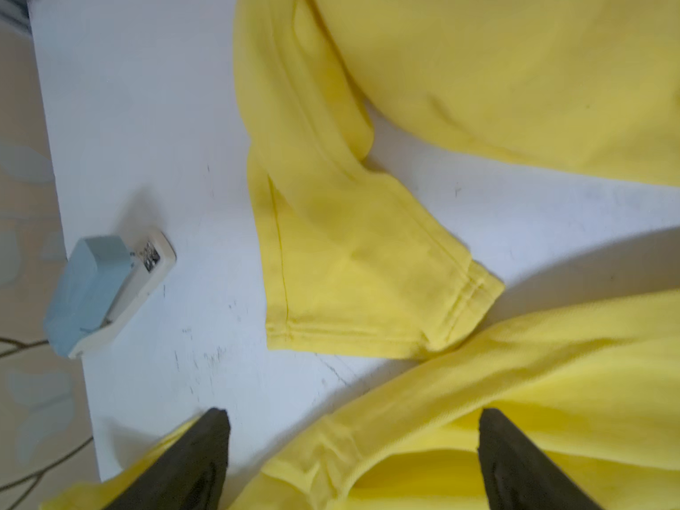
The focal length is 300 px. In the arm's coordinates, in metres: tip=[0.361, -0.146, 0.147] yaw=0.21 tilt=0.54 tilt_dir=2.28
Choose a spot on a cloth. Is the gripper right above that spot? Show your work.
Cloth: at (608, 83)
Going straight down, the gripper lands at: (403, 326)
Offset right in the image ≈ 0.112 m
Offset up in the image ≈ 0.135 m
Image right, in the arm's axes = (cos(yaw), sin(yaw)) = (cos(0.21), sin(0.21)) = (0.978, 0.208)
Image up, in the arm's axes = (-sin(yaw), cos(yaw)) = (-0.208, 0.978)
Move = offset right * image right + offset up * image up = 0.112 * (0.978, 0.208) + 0.135 * (-0.208, 0.978) = (0.081, 0.155) m
New position = tip + move = (0.361, -0.146) + (0.081, 0.155) = (0.442, 0.009) m
Distance to move = sqrt(0.081^2 + 0.155^2) = 0.175 m
Lined up (within 0.02 m)? 0.175 >= 0.02, so no
